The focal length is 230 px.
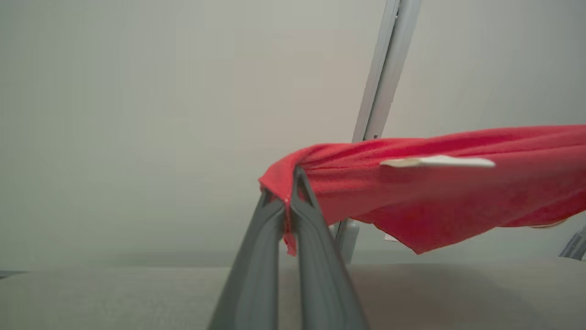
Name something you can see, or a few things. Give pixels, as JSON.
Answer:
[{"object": "garment", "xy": [412, 193]}]

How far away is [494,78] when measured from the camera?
1.557 feet

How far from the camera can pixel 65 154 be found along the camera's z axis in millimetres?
421

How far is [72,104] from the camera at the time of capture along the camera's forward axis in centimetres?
39.1

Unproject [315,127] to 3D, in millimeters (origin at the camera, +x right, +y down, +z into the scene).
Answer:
(46, -62, 470)

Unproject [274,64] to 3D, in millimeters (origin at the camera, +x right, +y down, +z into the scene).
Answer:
(-35, -171, 416)

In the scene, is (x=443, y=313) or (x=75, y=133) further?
(x=75, y=133)

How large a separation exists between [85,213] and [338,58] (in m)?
0.620

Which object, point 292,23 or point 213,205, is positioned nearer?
point 292,23

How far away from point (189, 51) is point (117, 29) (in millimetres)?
117

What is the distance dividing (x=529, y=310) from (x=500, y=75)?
44.8 cm

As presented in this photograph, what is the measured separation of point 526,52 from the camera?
457 millimetres

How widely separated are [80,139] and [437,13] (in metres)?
0.720

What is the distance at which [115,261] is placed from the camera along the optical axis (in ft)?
1.721

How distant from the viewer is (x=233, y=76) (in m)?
0.414

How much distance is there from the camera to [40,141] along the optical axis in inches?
15.92

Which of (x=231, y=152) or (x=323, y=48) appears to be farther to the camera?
(x=231, y=152)

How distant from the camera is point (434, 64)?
0.454 m
